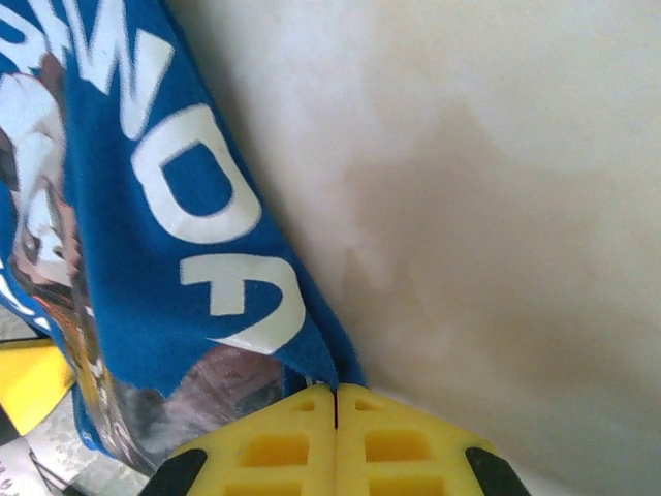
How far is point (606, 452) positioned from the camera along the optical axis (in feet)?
0.23

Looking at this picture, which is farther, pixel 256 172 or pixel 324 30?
pixel 256 172

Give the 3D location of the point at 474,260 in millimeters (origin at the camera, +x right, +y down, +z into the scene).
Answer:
(26, 2, 73)

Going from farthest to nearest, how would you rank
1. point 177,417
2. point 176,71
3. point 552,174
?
point 177,417 > point 176,71 > point 552,174

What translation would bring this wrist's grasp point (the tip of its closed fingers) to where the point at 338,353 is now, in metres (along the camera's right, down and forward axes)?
(0.001, -0.011, 0.004)

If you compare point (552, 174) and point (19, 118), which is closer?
point (552, 174)

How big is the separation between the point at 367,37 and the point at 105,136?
0.216 feet

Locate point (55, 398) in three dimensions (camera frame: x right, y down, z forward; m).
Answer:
(-0.167, 0.088, 0.243)

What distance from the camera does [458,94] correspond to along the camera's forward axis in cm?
6.4

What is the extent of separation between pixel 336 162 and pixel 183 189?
3.4 cm

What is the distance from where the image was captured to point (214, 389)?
0.357 ft

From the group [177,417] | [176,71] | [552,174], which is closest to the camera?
[552,174]

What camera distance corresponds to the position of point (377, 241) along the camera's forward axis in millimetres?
84

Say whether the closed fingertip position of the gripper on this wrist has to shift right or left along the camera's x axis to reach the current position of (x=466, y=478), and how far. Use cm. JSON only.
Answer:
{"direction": "right", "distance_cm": 1.8}

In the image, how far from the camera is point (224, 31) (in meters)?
0.09

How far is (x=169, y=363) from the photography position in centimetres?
9.5

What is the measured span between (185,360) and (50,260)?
8.4 centimetres

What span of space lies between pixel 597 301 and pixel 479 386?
29mm

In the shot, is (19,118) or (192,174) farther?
(19,118)

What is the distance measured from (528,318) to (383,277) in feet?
0.09

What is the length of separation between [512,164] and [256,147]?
0.06m

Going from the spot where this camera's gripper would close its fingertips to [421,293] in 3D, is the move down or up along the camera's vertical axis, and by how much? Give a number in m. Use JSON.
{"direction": "up", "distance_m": 0.027}

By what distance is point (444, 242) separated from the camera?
0.245ft

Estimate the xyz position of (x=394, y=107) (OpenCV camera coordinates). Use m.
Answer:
(0.011, -0.025, 0.071)

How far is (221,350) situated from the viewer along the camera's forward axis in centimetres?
9.7

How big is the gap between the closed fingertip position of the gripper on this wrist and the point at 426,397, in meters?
0.02

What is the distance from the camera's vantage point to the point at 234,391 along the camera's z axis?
0.11 metres
